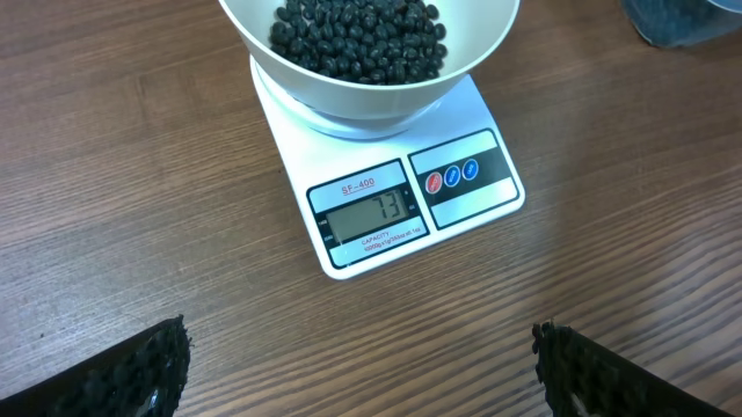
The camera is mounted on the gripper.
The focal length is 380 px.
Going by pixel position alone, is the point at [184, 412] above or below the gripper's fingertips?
Below
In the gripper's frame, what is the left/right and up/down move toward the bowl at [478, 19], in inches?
Right: 2.6 in and up: 3.0 in
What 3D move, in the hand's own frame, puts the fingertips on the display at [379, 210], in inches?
Right: 0.2 in, down: 1.5 in and forward: 6.0 in
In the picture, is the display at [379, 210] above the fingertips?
Yes
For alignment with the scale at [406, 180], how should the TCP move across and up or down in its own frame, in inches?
Right: 0.9 in and down: 0.9 in
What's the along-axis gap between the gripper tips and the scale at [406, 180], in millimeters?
~166 mm
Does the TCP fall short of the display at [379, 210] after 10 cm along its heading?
Yes
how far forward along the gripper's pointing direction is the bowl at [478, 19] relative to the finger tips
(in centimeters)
~19.4 cm
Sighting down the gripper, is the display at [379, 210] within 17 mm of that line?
No
